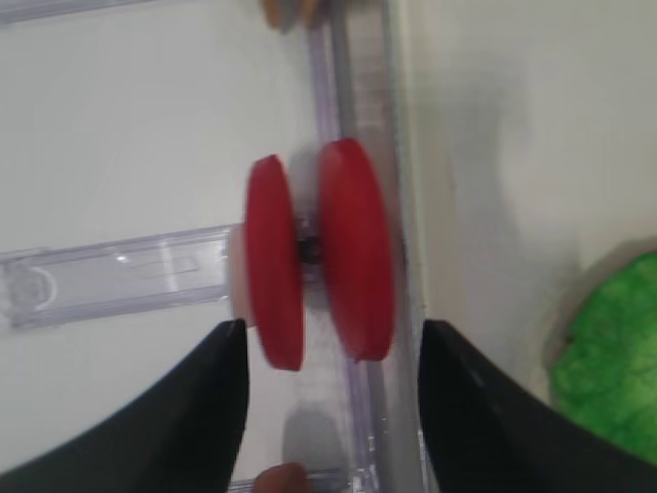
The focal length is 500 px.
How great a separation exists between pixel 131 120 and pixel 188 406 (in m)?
0.185

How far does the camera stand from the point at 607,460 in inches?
2.56

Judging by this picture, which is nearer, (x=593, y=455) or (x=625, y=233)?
(x=593, y=455)

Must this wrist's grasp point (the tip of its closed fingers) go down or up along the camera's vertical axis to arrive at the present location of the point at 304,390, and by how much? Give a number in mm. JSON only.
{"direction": "down", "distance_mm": 53}

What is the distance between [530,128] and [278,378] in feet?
0.544

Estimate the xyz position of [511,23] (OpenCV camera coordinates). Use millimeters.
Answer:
(80, -88, 222)

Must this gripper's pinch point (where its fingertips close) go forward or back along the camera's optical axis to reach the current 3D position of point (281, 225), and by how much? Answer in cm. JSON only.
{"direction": "forward", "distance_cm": 4.0}

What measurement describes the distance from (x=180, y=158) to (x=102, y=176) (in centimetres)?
3.8

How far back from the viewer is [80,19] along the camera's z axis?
230 mm

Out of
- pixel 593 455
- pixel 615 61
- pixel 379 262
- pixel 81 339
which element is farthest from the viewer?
pixel 81 339

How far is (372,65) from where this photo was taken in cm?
22.6

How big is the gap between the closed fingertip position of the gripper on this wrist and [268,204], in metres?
0.055

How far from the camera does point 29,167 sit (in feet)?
0.777

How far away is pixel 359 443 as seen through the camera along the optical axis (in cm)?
24.8

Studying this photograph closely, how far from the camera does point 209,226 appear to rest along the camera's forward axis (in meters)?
0.238

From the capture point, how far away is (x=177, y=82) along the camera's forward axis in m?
0.231

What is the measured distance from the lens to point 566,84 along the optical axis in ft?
0.736

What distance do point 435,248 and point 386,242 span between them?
85 millimetres

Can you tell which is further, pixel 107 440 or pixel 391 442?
pixel 391 442

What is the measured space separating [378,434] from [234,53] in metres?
0.193

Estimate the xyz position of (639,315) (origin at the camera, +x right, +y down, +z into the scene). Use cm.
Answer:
(13.2, 3.9, 21.6)

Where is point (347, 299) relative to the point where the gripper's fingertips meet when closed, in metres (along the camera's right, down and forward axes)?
(0.005, -0.002, 0.056)

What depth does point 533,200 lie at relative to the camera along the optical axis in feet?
0.758

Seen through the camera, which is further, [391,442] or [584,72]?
[391,442]

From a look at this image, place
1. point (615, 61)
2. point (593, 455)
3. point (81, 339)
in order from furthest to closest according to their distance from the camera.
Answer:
point (81, 339) > point (615, 61) > point (593, 455)

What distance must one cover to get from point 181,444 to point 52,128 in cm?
20.9

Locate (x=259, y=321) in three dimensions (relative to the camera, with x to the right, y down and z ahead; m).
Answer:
(-0.022, 0.030, 0.157)
